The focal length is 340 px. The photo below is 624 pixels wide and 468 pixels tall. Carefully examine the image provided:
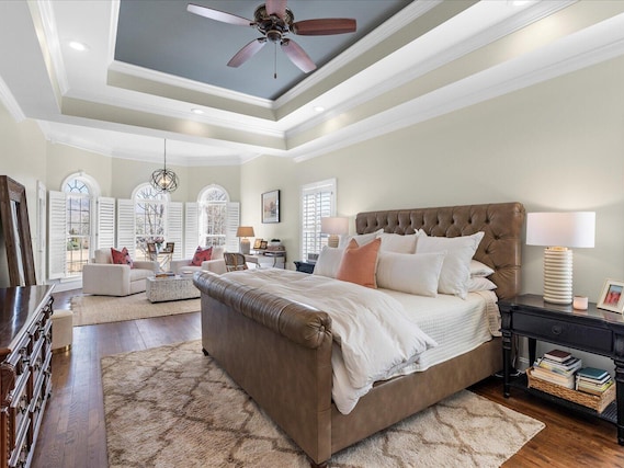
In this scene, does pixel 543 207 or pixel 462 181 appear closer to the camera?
pixel 543 207

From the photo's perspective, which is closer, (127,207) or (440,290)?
(440,290)

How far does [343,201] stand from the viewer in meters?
5.11

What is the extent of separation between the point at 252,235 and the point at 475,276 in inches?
212

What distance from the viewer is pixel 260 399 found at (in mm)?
2274

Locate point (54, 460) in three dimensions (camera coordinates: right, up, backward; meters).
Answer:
(-1.44, -1.27, -1.89)

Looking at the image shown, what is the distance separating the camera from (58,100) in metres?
3.86

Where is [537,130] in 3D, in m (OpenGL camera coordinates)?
(1.94, 0.89, -2.88)

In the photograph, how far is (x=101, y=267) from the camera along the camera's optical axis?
20.6 ft

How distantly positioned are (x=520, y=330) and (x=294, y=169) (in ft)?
15.5

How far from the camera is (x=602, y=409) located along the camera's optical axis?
7.07 feet

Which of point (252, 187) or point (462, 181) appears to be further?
point (252, 187)

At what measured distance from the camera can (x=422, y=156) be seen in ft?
12.7

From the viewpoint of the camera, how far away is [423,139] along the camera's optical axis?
152 inches

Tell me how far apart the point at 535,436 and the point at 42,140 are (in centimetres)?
773

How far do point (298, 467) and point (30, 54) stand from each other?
3.55m

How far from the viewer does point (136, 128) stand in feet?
15.1

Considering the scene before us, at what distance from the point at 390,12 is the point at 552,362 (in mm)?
3221

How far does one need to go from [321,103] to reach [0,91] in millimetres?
3405

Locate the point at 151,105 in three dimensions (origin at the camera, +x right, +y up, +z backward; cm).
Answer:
(-216, 173, -456)

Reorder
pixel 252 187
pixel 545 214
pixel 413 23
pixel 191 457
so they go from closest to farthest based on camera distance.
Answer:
pixel 191 457
pixel 545 214
pixel 413 23
pixel 252 187

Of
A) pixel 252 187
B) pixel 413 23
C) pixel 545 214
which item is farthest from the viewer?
pixel 252 187

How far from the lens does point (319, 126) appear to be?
5.00 m
